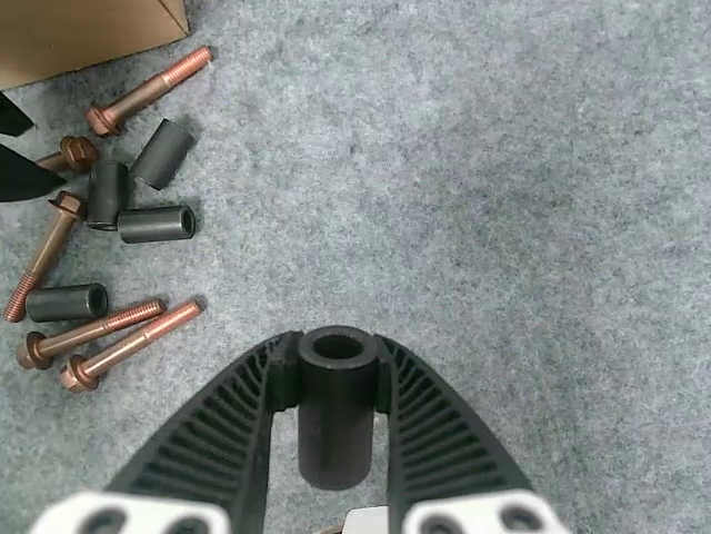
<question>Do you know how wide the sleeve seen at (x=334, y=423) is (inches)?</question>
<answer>0.8 inches</answer>
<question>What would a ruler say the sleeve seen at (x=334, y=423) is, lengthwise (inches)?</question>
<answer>1.7 inches</answer>
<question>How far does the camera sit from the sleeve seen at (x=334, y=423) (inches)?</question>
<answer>4.9 inches</answer>
